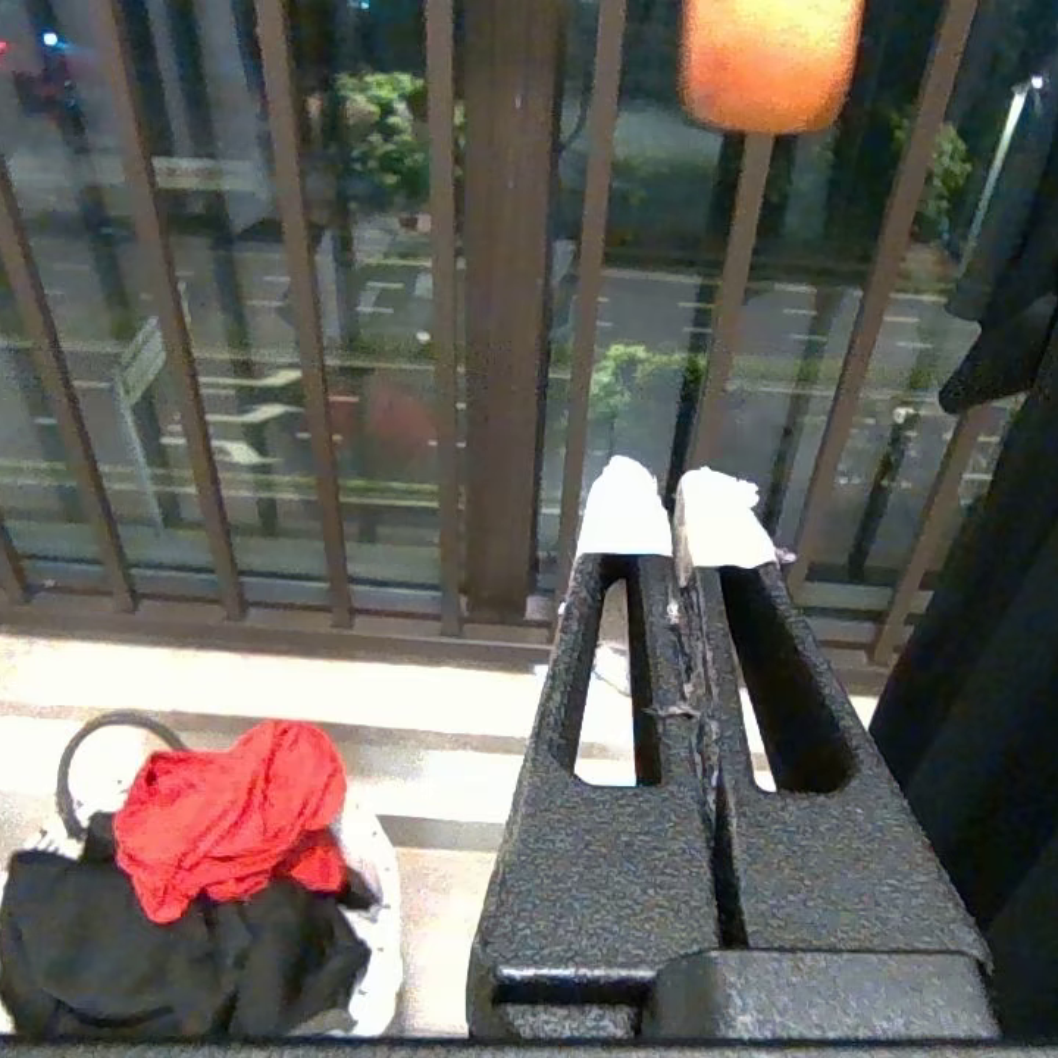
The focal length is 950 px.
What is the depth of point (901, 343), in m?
0.891
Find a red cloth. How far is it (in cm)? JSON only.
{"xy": [225, 817], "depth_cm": 87.0}
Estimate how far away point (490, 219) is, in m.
0.833
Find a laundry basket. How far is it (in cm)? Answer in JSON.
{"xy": [363, 839], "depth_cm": 92.6}
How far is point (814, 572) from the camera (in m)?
1.103
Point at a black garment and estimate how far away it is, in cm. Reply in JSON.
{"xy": [219, 974], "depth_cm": 81.1}
